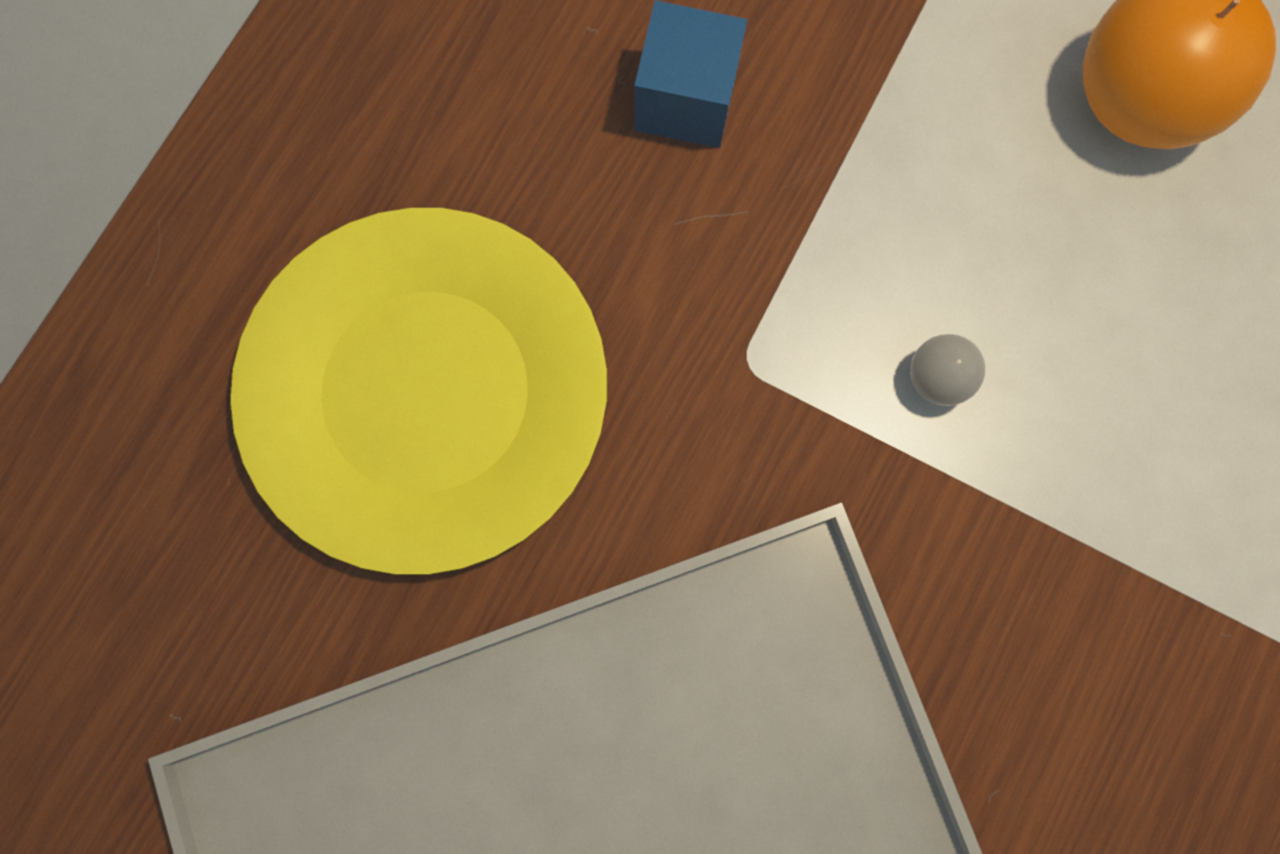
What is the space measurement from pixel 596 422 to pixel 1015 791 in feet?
0.767

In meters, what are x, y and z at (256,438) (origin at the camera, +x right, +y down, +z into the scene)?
(-0.163, 0.005, 0.422)

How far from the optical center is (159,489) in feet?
1.416

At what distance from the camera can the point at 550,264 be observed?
43.5 centimetres

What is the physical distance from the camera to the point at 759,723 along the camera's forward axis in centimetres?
41.4

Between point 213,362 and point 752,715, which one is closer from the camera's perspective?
point 752,715

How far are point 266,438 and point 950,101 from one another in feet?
1.140

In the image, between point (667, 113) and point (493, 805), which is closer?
point (493, 805)

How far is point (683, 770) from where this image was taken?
1.348 feet

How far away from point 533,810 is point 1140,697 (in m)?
0.261

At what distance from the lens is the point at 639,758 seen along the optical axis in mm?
411

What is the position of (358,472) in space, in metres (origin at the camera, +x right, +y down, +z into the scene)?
(-0.122, 0.020, 0.430)

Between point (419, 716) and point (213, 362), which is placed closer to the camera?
point (419, 716)

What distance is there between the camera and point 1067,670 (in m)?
0.422

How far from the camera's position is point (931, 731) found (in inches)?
15.96

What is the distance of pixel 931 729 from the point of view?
405 mm

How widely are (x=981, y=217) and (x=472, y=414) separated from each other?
250 millimetres
